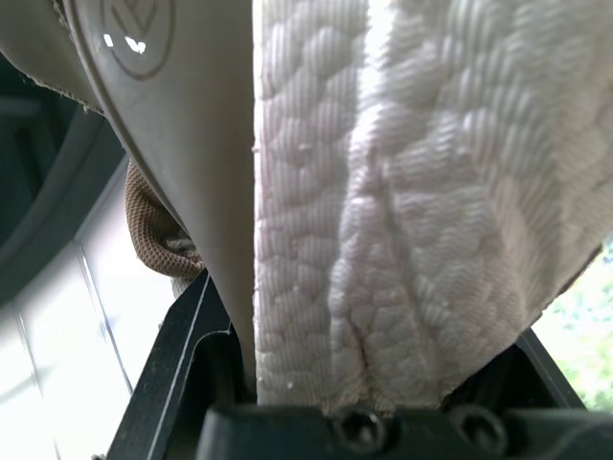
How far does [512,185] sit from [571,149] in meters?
0.011

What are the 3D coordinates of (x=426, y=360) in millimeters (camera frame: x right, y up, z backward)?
(20, -22, -63)

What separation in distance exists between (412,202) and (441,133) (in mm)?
13

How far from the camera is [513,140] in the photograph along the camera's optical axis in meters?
0.060

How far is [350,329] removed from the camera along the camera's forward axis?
0.062m

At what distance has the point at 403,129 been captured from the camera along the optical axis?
6.2 centimetres

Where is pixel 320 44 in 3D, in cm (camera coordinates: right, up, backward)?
(0.2, 3.1, -6.0)

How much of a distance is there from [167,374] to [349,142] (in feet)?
0.163

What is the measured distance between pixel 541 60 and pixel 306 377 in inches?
2.51

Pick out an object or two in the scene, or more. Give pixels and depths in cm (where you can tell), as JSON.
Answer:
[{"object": "tan sole", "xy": [192, 144]}, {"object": "white sole", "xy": [402, 212], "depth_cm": 6.7}]

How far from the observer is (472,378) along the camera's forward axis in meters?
0.065

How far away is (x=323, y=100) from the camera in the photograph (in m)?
0.063

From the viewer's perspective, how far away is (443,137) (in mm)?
62

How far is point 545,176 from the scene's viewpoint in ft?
0.209

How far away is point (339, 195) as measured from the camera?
67 millimetres
